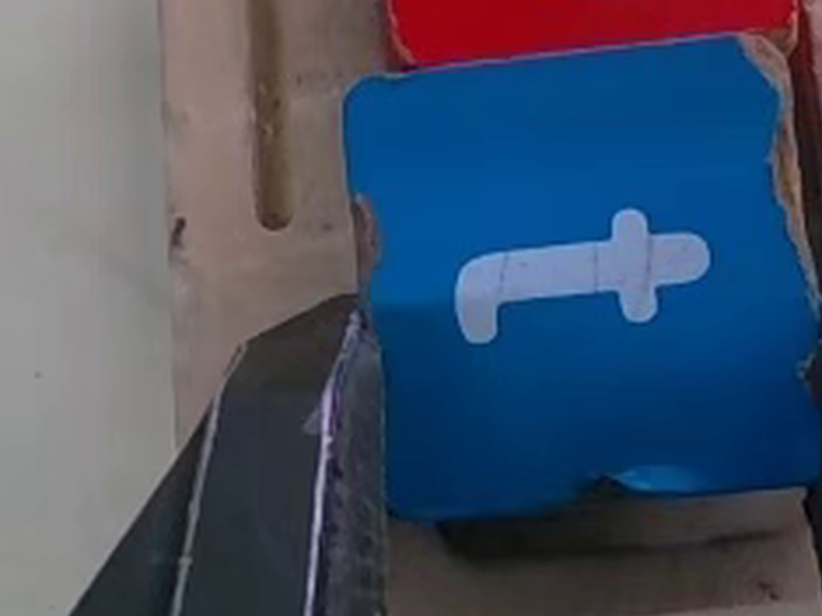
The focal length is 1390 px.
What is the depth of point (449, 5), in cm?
10.4
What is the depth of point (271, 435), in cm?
7.6
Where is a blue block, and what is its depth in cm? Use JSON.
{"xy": [589, 274], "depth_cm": 9.2}
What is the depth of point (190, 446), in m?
0.07
